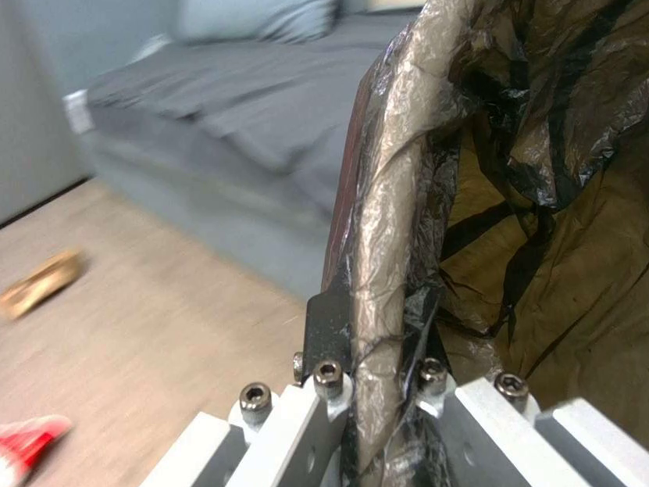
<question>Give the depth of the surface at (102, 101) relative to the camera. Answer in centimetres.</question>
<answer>93.1</answer>
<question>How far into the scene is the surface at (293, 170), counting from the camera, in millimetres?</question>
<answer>573</answer>
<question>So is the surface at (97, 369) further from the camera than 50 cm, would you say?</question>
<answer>Yes</answer>
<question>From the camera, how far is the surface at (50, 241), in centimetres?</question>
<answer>103.7</answer>
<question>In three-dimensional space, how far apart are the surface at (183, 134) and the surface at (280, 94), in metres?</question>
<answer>0.197</answer>
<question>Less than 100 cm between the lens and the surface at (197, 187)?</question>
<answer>Yes</answer>
